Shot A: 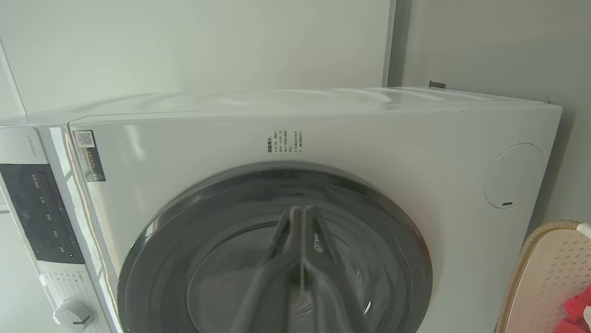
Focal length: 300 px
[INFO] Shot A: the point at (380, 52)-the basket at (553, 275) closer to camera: the basket at (553, 275)
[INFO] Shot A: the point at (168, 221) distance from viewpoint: 41 cm
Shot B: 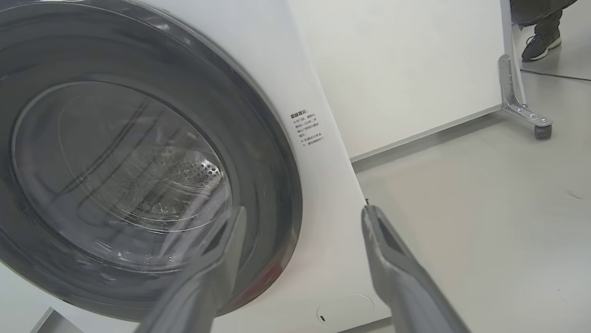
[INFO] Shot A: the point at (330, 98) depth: 56 cm
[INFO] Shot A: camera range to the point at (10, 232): 100 cm
